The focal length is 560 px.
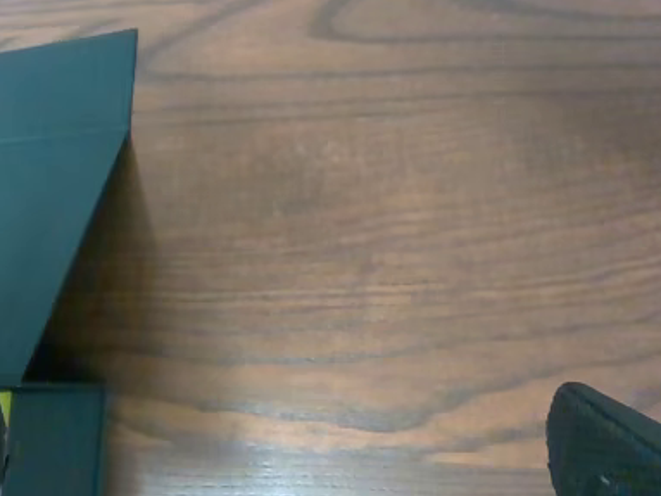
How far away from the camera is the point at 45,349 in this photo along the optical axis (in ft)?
1.12

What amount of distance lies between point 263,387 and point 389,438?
0.237 feet

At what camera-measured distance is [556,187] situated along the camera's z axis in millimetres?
311

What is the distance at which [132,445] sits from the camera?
1.049 feet

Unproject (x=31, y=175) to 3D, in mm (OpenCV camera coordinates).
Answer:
(-196, -47, 346)

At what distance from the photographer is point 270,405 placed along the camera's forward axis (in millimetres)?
312

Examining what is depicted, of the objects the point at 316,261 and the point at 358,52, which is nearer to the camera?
the point at 316,261

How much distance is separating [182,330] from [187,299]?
0.061 feet

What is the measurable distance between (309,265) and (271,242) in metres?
0.03

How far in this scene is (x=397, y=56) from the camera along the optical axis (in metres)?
0.34

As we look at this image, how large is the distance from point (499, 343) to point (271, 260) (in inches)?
5.13

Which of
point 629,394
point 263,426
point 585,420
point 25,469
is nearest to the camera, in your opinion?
point 585,420

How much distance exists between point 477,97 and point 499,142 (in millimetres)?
30

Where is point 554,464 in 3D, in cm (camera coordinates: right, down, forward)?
(3.7, 3.6, 9.8)

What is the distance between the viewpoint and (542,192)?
311mm

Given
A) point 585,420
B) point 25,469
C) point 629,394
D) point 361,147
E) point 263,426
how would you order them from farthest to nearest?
point 361,147
point 263,426
point 629,394
point 25,469
point 585,420

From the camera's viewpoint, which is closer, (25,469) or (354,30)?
(25,469)

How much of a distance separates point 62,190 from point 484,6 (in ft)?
0.92

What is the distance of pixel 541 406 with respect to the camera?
11.43 inches

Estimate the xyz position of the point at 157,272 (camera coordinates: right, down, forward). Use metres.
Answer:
(-0.107, 0.015, 0.339)

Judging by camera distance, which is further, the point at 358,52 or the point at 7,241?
the point at 358,52

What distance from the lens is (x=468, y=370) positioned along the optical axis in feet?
0.98

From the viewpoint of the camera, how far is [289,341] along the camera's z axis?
317 mm
